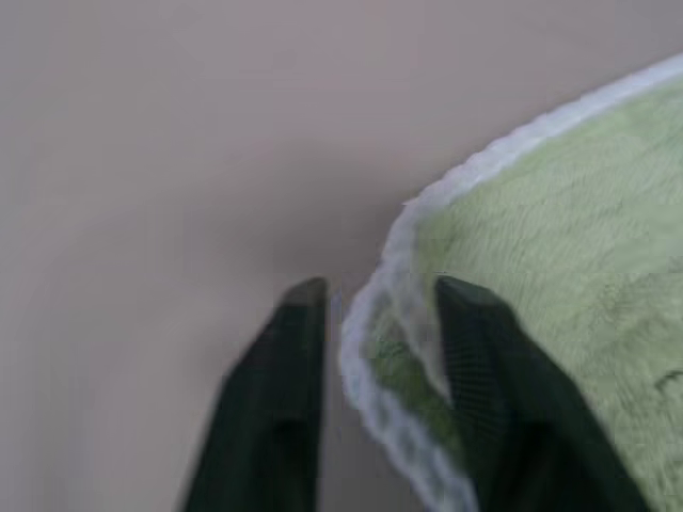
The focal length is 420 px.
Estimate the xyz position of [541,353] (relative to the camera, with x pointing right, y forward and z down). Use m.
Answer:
(0.033, 0.069, 0.016)

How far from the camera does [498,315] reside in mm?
76

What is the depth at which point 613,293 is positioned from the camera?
0.12m

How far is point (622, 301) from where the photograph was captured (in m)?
0.12

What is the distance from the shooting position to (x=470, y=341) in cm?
7.6

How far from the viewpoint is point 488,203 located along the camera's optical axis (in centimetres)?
12.8

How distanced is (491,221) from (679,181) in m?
0.06

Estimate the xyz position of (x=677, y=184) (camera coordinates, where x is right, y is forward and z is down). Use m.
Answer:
(0.102, 0.127, -0.023)

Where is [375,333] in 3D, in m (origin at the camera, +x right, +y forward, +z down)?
(0.009, 0.111, 0.020)

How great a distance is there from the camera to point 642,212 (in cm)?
12.5

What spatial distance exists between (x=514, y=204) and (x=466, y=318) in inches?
2.47

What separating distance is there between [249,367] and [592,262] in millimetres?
103

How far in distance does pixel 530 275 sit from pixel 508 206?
0.02 m

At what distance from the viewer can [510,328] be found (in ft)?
0.24

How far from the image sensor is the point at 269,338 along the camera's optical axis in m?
0.07

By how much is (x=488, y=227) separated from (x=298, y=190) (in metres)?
0.06

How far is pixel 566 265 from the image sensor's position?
120 mm
